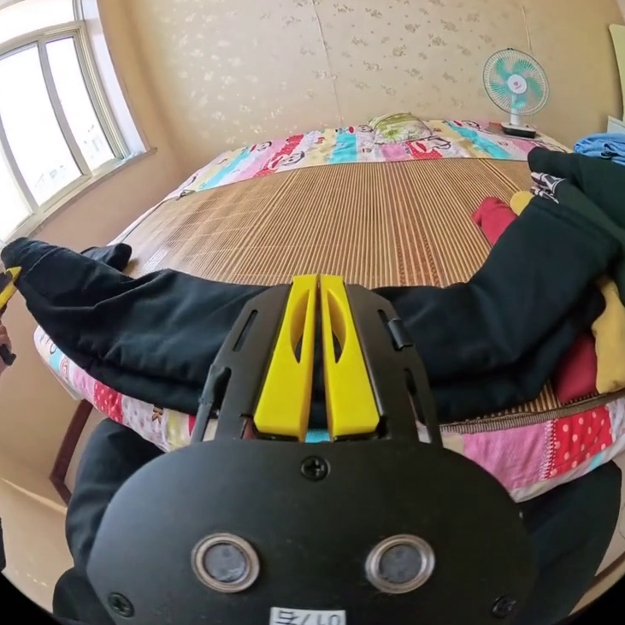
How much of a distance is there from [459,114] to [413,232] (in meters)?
1.380

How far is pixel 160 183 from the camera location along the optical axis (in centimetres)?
138.5

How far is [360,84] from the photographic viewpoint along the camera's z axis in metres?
0.992

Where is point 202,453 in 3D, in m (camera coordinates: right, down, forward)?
(-0.026, 0.035, 0.050)

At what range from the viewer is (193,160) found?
1.520 metres

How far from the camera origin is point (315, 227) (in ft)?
1.662

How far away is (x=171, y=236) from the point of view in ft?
2.179

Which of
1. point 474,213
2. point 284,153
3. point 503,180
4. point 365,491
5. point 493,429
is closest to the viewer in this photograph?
point 365,491

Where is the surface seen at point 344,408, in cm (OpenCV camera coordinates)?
(0.9, 2.8, 6.7)

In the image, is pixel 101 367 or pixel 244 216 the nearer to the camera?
pixel 101 367

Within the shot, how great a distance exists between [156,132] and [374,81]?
5.199ft

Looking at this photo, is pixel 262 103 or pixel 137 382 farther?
pixel 262 103

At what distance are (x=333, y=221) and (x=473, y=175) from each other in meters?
0.479

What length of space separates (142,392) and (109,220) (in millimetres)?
1441

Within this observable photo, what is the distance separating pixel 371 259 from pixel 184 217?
2.317 ft

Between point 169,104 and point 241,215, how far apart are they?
62.79 inches

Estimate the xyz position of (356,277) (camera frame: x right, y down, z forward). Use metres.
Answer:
(0.072, -0.056, 0.382)

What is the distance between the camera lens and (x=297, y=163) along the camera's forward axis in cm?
86.8

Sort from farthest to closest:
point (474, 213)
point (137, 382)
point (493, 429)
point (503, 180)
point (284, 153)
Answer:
point (284, 153) → point (503, 180) → point (474, 213) → point (137, 382) → point (493, 429)

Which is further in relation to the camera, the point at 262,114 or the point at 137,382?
the point at 262,114

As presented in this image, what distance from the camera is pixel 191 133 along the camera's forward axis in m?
1.350

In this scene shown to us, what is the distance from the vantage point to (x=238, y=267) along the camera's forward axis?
460mm

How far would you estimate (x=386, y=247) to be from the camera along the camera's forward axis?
0.419 meters
